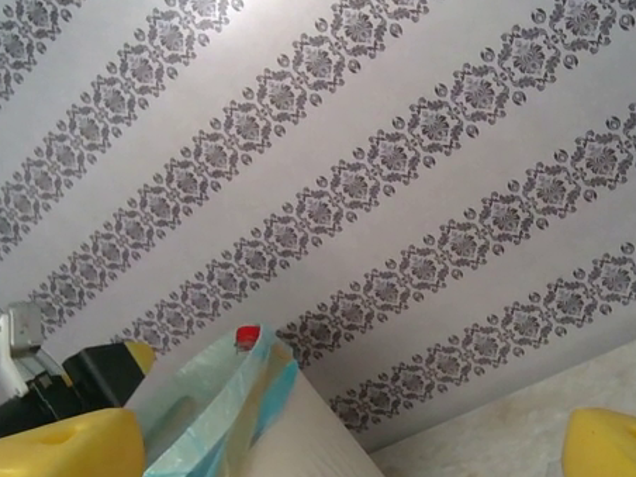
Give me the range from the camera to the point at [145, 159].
Approximately 73.1 cm

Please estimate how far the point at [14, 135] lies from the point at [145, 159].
Approximately 19.9 cm

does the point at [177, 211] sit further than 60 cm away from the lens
Yes

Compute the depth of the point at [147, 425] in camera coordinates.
Approximately 68.9 cm

